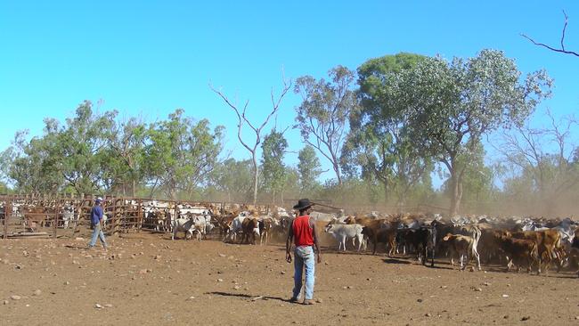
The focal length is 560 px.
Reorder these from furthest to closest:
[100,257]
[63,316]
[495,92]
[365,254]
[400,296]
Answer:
[495,92], [365,254], [100,257], [400,296], [63,316]

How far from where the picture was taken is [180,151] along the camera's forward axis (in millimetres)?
52406

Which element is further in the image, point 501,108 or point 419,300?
point 501,108

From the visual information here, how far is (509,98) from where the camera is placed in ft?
106

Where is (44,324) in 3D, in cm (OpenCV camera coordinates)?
(-361, 238, 828)

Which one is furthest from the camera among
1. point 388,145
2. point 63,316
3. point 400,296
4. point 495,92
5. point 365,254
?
point 388,145

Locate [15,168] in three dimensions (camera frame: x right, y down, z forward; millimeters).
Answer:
(-32777, 693, 67375)

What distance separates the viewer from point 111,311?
9.39 metres

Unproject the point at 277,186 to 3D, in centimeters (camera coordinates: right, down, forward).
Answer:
(-150, 295, 7038)

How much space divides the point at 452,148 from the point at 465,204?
22.5m

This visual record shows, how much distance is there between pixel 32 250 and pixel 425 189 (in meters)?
56.9

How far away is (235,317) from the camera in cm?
889

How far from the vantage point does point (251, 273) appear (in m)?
14.5

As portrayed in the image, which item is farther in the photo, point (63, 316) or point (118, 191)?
point (118, 191)

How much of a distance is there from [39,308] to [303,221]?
15.5 ft

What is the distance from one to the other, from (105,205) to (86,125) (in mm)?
31060

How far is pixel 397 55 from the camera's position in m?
53.6

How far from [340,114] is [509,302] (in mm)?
44404

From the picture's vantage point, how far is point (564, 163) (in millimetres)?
52094

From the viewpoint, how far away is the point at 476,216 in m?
31.7

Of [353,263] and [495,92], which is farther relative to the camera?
[495,92]

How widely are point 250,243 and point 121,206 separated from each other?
655 cm

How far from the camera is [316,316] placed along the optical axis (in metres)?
8.97
